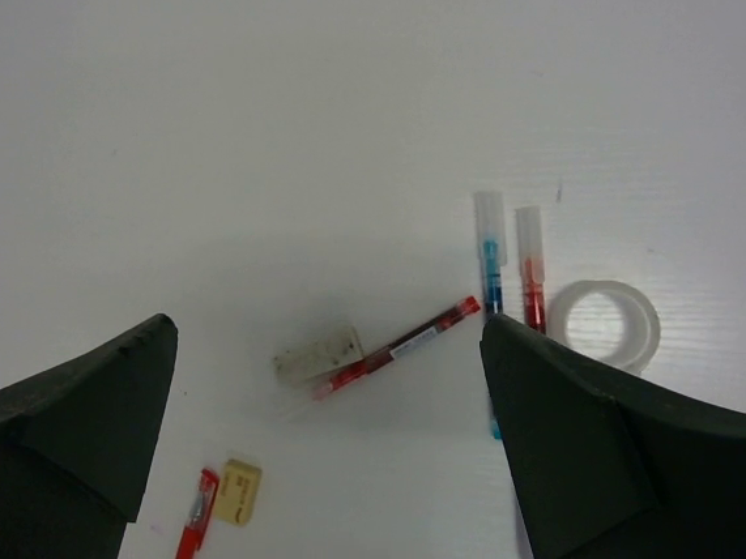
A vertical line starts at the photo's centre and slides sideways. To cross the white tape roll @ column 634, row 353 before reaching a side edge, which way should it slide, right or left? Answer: right
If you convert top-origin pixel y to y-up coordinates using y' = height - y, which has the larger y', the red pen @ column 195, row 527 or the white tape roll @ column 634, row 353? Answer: the white tape roll
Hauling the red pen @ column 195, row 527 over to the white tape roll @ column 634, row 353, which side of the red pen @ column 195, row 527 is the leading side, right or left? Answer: right
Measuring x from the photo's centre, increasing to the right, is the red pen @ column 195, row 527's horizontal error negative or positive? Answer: negative
